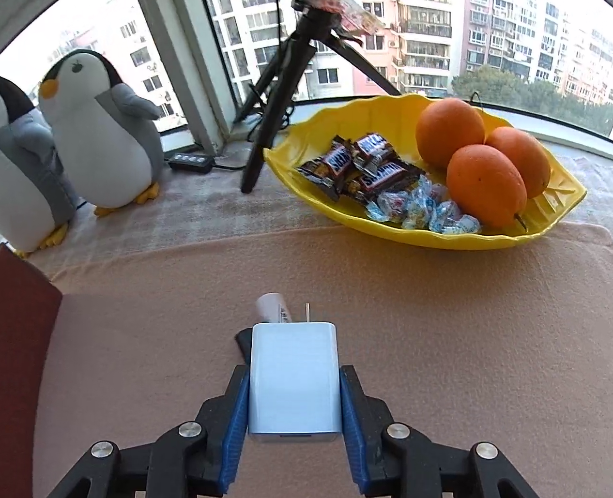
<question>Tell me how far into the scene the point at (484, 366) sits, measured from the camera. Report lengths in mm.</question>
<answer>165 millimeters</answer>
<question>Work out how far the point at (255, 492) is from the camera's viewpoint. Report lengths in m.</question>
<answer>0.133 meters</answer>
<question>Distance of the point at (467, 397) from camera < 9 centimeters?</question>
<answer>no</answer>
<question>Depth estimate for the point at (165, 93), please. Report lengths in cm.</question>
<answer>31.3 centimeters</answer>
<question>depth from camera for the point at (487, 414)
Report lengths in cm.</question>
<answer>14.4 centimeters</answer>
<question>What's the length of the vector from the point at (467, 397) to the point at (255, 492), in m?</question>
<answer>0.147 meters</answer>
